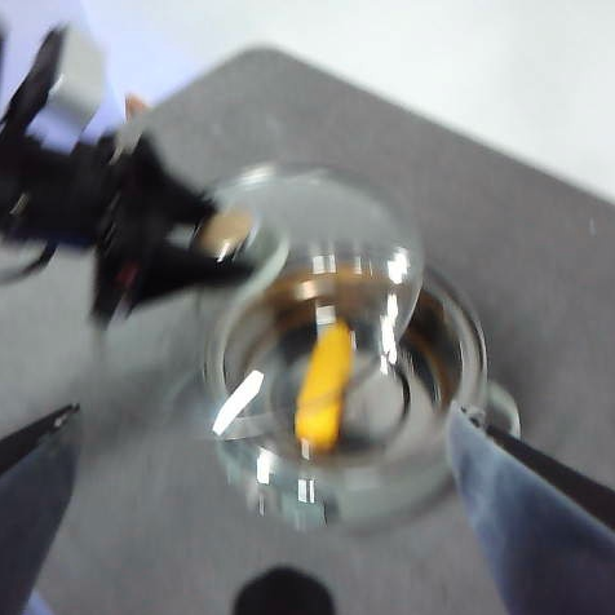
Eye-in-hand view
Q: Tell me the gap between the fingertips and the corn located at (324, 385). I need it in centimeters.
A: ~40.4 centimeters
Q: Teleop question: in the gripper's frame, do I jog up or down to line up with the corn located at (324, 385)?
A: down
